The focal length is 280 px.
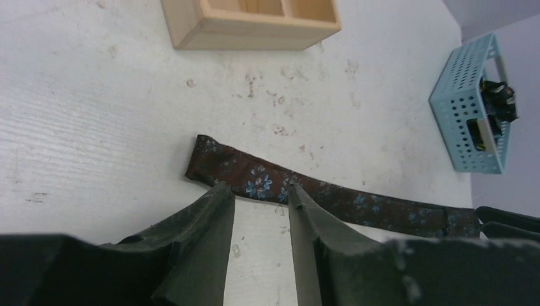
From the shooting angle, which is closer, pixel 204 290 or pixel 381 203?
pixel 204 290

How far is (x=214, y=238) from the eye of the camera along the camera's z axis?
0.333 feet

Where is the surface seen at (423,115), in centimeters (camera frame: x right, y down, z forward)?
(29.9, -7.8, 52.6)

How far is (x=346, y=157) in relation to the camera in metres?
0.35

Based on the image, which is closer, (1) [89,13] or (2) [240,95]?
(1) [89,13]

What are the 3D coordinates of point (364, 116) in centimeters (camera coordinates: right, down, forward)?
(13.6, -5.7, 38.9)

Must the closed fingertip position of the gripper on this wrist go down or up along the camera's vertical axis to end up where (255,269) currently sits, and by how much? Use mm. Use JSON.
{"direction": "down", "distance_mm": 84}

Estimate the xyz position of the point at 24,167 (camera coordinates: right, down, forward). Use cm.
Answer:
(-13.8, 0.6, 15.4)

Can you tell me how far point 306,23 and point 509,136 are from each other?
25.50 inches

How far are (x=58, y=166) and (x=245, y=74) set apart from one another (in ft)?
0.54

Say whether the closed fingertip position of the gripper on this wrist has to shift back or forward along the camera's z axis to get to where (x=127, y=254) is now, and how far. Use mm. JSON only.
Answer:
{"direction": "back", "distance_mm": 107}

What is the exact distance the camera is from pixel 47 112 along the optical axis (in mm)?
163

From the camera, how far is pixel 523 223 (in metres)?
0.30

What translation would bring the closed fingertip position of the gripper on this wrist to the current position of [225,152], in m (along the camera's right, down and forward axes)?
(-0.029, -0.020, 0.072)

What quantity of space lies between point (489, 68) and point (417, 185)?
1.446ft

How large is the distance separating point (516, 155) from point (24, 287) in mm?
891

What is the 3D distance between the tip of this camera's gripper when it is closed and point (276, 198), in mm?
104

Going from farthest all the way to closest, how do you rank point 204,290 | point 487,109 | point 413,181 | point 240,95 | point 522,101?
1. point 522,101
2. point 487,109
3. point 413,181
4. point 240,95
5. point 204,290

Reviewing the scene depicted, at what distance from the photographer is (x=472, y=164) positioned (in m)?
0.57

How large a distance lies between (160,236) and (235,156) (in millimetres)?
153

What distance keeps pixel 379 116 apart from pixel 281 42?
0.724 feet

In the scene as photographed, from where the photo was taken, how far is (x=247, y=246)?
243 millimetres

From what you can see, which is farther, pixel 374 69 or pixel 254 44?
pixel 374 69

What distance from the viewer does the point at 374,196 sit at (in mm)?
360

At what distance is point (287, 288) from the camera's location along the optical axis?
267 millimetres

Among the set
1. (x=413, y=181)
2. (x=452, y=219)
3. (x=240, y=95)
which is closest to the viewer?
(x=240, y=95)

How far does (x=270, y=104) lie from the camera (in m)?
0.28
